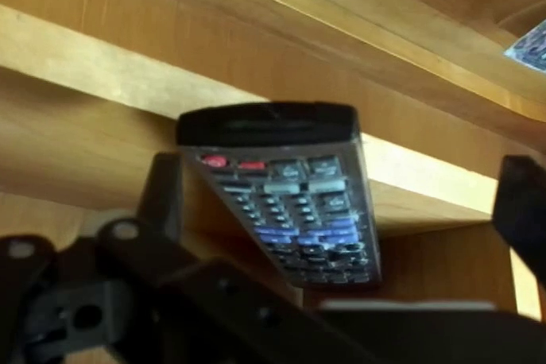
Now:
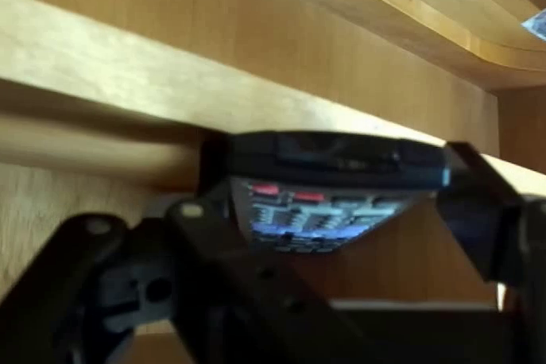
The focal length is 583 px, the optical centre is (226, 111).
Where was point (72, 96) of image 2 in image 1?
[89, 94]
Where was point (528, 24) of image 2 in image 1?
[510, 53]
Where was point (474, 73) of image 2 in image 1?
[523, 133]
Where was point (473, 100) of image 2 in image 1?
hidden
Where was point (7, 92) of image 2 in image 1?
[44, 95]
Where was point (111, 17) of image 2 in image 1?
hidden
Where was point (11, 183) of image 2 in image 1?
[68, 221]
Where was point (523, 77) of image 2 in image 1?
out of view
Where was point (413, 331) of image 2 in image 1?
on the gripper
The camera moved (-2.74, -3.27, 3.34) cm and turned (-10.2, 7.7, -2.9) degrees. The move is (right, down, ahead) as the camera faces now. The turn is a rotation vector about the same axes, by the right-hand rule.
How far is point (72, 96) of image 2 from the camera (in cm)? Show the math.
Same point in image 1: (89, 94)
Lens distortion: small
With the camera's turn undone = (89, 94) rotated by (10.2, -7.7, 2.9) degrees = (3, -24)
Disparity in y = -24 - 96 = -120 px
Pixels from centre = -24 - 111 = -135 px
Depth = (focal length · move down - pixels from centre · move ahead) / disparity = (583 · (-3.27) - (-135) · 3.34) / (-120) = (-1906.41 - (-450.9)) / (-120) = -1455.51 / (-120) = 12.1 cm
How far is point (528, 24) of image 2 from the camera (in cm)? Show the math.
Same point in image 1: (510, 53)
Lens distortion: small
With the camera's turn undone = (510, 53) rotated by (10.2, -7.7, 2.9) degrees = (431, -36)
Disparity in x = 431 - 528 = -97 px
Pixels from centre = 431 - 226 = 205 px
Depth = (focal length · move right - pixels from centre · move ahead) / disparity = (583 · (-2.74) - 205 · 3.34) / (-97) = (-1597.42 - 684.7) / (-97) = -2282.12 / (-97) = 23.5 cm
